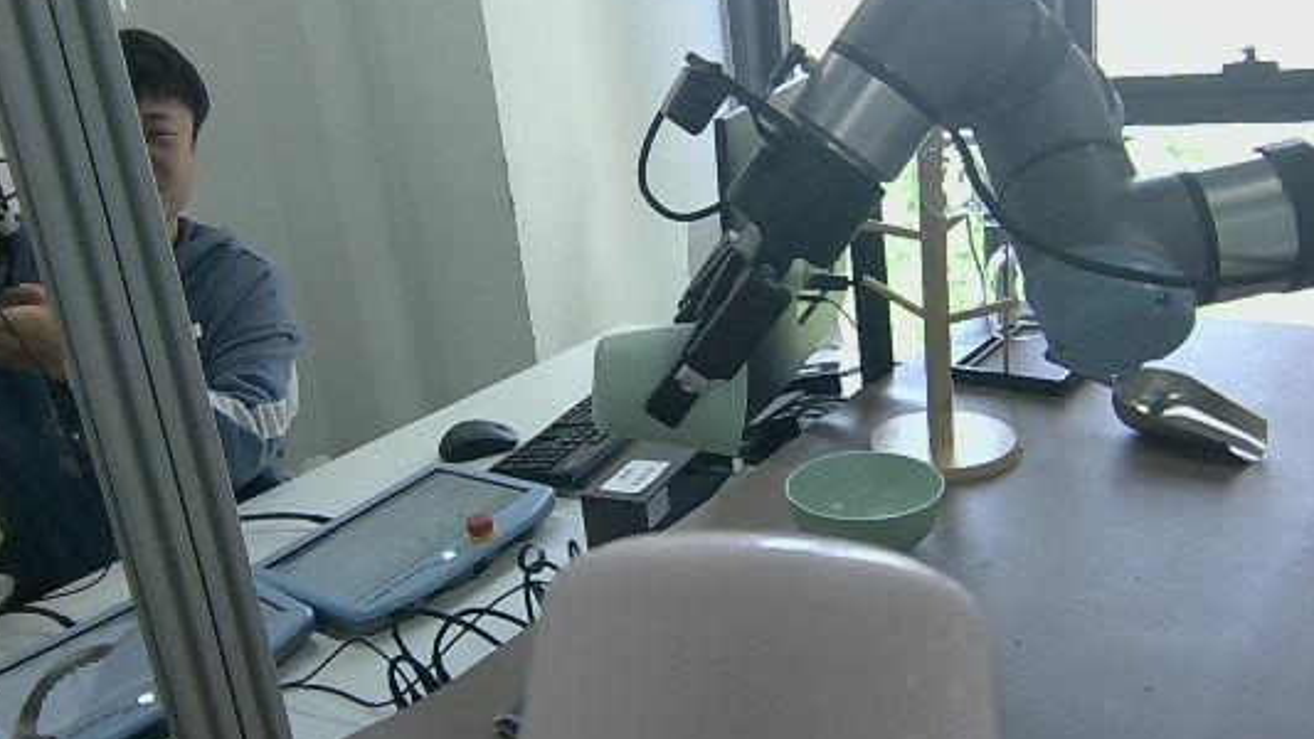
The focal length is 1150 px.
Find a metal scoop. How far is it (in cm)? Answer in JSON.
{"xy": [1157, 402], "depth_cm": 113.3}
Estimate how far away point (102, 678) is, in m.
1.064
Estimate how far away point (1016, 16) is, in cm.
59.2
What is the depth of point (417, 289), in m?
2.972
